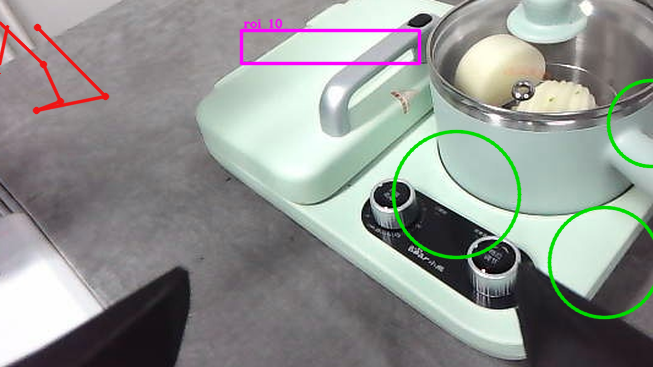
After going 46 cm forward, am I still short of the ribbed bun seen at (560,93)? no
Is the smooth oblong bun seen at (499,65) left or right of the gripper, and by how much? 10.8 cm right
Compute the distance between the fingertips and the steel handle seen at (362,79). 31.2 cm
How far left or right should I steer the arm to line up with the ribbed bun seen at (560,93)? 13.7 cm right
